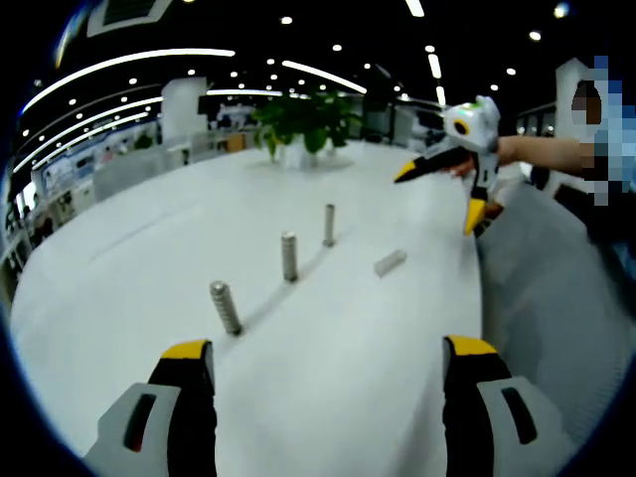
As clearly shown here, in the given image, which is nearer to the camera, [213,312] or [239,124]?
[213,312]

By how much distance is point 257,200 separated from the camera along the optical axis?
0.43m

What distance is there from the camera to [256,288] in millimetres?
216

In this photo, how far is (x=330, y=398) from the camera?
0.12 metres

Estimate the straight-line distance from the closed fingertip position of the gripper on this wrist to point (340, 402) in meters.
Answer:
0.06

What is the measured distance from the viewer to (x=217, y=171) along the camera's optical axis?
0.69 metres

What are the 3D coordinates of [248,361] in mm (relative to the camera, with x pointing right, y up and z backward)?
(-61, -96, -144)

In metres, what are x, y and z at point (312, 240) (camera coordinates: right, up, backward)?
(-0.016, 0.003, -0.301)

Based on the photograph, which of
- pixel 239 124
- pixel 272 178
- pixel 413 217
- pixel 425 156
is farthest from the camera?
pixel 239 124

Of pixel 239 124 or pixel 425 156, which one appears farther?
pixel 239 124

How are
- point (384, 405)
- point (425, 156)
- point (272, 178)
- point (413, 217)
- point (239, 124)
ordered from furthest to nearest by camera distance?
point (239, 124) → point (272, 178) → point (413, 217) → point (425, 156) → point (384, 405)

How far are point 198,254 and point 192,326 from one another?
4.90 inches

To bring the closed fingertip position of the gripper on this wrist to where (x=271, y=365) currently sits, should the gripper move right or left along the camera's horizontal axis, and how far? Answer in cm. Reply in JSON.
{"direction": "left", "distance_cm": 4.5}

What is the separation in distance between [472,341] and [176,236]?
0.40m

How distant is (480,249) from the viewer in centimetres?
30.2

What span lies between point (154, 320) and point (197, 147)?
10.698 ft

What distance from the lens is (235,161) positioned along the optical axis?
835 mm

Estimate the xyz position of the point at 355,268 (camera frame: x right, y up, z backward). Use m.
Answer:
(0.038, -0.031, -0.252)

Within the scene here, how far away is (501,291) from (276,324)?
27.2 cm

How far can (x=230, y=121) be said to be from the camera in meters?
4.23

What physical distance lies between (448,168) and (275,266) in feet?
1.03

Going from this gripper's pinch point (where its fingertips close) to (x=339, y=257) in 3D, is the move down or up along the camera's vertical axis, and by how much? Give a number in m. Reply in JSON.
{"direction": "up", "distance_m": 0.040}

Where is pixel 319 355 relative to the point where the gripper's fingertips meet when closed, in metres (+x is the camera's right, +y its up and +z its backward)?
(-0.007, -0.033, -0.039)

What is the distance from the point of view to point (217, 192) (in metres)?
0.48

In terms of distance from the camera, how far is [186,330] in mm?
158

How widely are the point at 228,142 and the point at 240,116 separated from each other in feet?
6.23

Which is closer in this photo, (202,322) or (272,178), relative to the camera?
(202,322)
